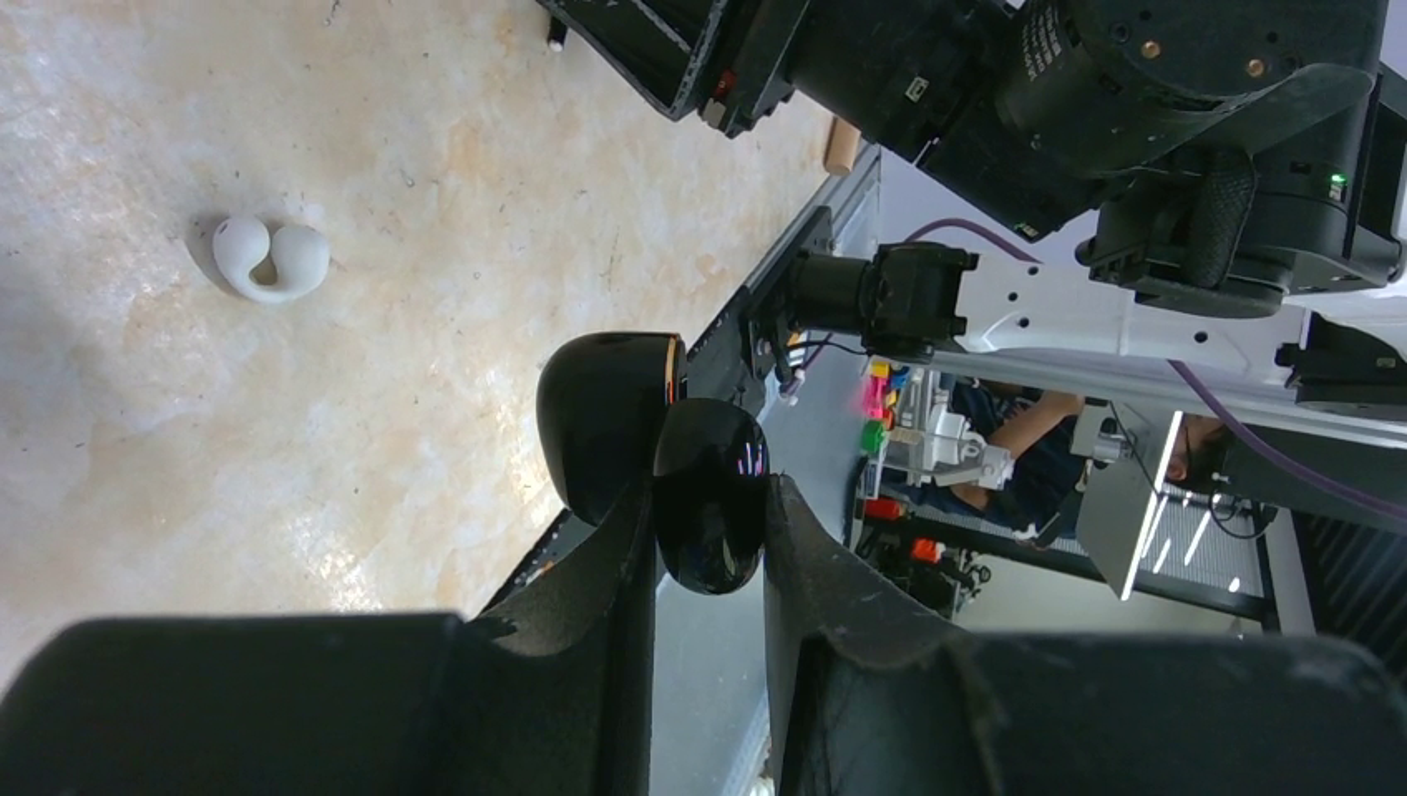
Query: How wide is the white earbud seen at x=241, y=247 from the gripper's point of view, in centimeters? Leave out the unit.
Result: 1.9
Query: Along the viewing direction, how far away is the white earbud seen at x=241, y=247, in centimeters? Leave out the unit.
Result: 18.0
